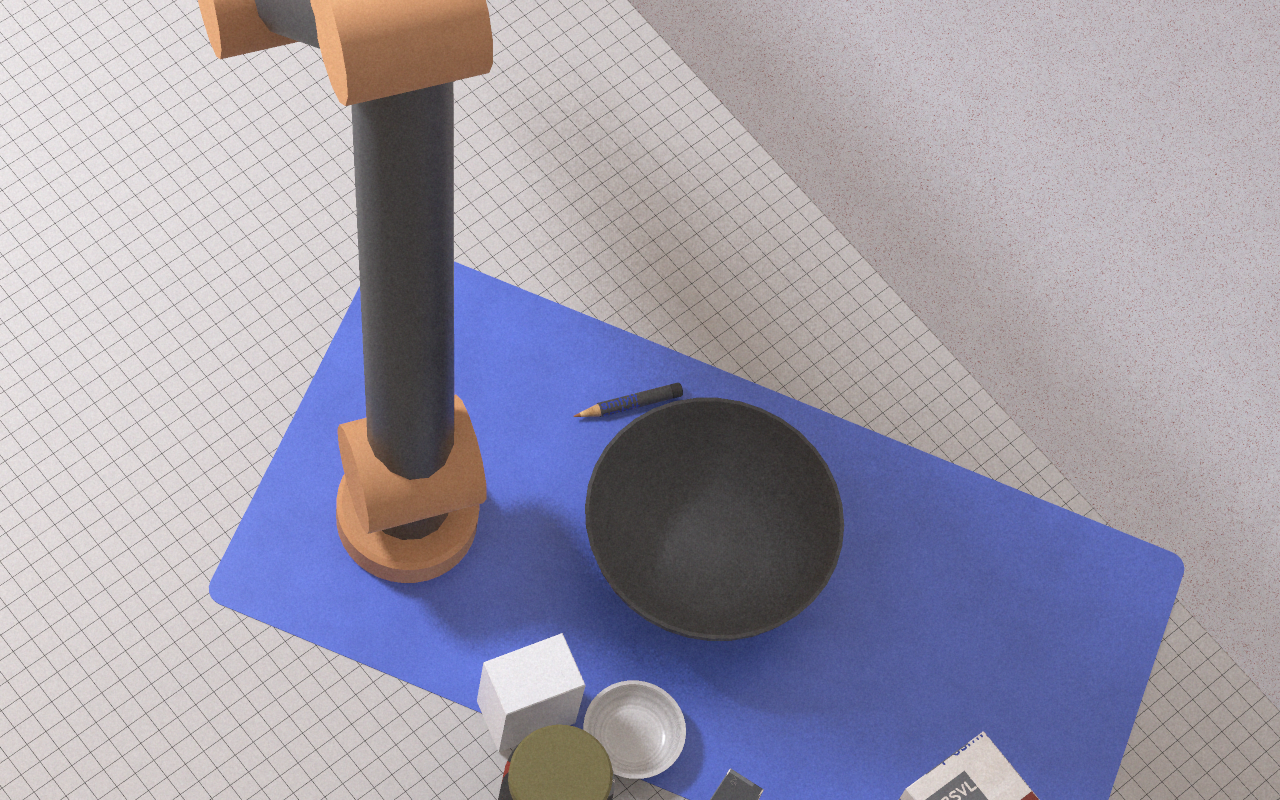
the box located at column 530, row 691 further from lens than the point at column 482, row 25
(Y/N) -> Y
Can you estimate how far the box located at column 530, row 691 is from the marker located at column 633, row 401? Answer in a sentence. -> From the marker located at column 633, row 401 to the box located at column 530, row 691 it is 0.29 meters.
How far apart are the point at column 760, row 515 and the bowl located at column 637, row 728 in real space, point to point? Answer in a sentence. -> The distance separating the point at column 760, row 515 and the bowl located at column 637, row 728 is roughly 0.20 meters.
